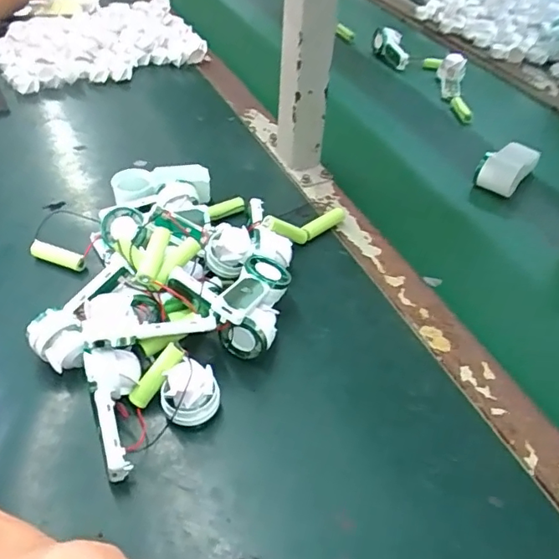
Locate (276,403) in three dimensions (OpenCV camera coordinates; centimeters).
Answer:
(-0.2, 9.4, 40.5)

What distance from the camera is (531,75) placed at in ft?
2.739

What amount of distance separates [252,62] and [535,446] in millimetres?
1014

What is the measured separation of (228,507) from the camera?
13.62 inches

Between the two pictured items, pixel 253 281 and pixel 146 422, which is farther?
pixel 253 281

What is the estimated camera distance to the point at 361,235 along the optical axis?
548 mm

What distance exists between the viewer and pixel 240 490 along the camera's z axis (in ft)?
1.166

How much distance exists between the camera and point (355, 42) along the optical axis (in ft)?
3.301

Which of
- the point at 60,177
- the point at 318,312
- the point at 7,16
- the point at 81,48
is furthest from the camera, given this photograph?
the point at 7,16

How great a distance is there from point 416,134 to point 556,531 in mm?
552

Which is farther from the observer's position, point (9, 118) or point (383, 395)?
point (9, 118)

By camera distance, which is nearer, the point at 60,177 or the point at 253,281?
the point at 253,281

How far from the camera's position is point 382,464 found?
0.369m

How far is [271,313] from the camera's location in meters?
0.432

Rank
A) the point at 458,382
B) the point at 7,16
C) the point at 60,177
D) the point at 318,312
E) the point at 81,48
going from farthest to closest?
the point at 7,16 → the point at 81,48 → the point at 60,177 → the point at 318,312 → the point at 458,382

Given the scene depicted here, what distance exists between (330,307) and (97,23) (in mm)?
729

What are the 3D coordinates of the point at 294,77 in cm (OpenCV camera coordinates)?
(1.7, -21.8, 57.9)

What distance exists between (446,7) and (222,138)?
0.596 metres

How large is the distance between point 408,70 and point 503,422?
2.182 ft

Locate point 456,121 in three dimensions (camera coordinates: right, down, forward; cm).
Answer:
(24.5, -21.8, 74.4)

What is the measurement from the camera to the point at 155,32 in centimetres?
89.3

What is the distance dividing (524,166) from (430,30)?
1.694ft

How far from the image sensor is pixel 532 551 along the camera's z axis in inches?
12.95
